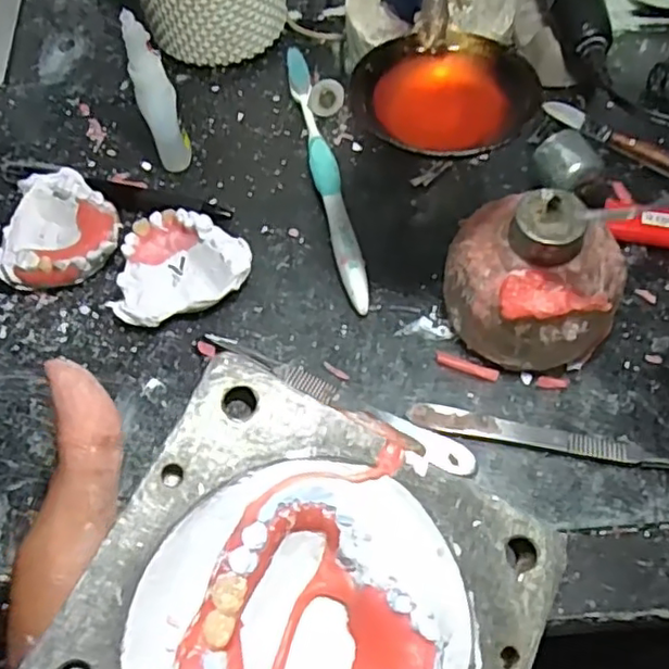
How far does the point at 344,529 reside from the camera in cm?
20.6

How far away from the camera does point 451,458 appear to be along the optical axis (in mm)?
294

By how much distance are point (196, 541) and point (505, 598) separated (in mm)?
95

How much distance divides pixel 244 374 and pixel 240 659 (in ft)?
0.274

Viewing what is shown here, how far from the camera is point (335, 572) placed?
0.677 feet

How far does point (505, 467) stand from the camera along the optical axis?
0.965ft

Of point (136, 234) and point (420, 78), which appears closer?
point (420, 78)

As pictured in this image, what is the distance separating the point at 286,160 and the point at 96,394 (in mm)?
211

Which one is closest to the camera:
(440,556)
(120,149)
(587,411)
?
(440,556)

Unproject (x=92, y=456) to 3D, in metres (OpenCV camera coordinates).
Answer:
(-0.076, 0.038, 0.214)

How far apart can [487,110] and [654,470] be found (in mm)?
166

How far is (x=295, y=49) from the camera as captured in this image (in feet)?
1.334

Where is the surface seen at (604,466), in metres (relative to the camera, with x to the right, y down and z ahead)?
(0.115, 0.056, 0.291)

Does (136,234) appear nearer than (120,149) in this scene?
Yes

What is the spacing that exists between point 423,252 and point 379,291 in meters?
0.034

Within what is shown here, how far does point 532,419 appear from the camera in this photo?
303 millimetres

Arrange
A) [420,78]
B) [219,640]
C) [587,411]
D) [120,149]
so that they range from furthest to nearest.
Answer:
[120,149] → [587,411] → [420,78] → [219,640]

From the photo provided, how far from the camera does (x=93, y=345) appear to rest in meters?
0.332

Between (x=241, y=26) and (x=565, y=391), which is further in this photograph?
(x=241, y=26)

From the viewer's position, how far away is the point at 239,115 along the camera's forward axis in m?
0.407

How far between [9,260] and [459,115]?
22.8cm

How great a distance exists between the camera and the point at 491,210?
0.302m

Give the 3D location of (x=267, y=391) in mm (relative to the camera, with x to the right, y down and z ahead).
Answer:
(-21, 18, 217)
